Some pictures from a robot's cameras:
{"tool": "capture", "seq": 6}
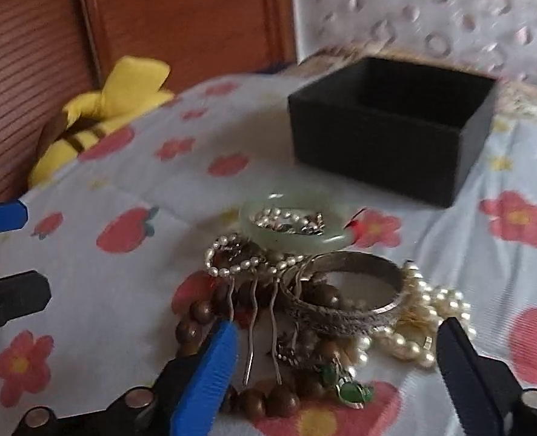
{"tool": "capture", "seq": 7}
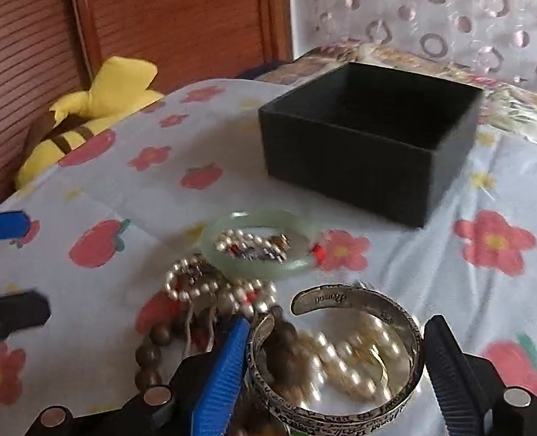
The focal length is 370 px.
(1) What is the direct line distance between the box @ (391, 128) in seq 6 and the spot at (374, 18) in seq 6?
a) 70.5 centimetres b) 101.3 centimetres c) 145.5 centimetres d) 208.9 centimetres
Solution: d
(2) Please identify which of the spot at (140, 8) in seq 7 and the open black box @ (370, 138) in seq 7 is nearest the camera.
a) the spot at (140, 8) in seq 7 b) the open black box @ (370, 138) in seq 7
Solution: b
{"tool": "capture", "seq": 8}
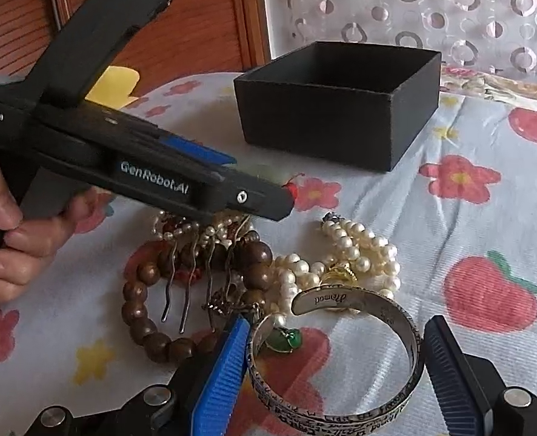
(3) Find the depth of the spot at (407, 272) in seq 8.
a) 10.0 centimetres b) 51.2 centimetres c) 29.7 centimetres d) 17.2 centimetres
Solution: d
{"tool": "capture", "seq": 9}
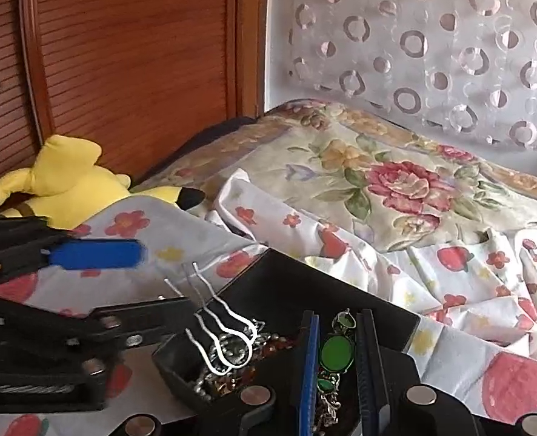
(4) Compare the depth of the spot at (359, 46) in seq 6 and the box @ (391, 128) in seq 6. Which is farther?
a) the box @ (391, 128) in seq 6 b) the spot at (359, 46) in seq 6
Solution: b
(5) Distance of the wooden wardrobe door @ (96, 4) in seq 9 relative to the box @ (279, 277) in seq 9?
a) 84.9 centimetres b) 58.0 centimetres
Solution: a
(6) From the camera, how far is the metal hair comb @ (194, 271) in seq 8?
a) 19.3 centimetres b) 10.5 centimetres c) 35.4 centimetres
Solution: a
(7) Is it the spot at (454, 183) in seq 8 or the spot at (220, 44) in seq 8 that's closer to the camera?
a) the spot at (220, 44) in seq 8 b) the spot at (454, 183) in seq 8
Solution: b
